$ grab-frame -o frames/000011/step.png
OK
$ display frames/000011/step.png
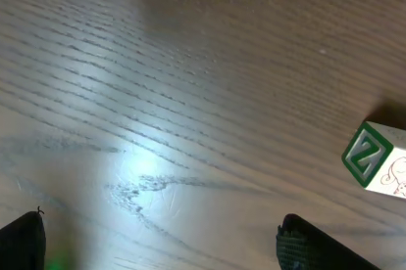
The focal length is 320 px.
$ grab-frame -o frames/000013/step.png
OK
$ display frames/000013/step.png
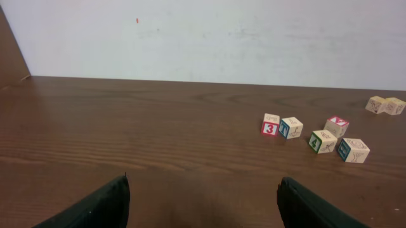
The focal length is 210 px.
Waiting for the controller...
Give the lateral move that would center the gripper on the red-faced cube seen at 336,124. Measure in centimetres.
right by 24.5 centimeters
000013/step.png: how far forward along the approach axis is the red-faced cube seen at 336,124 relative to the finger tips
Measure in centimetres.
about 26.2 centimeters
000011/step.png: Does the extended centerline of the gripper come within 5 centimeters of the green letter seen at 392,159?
no
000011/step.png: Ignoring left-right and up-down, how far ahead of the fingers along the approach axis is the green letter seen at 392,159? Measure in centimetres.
about 6.9 centimeters
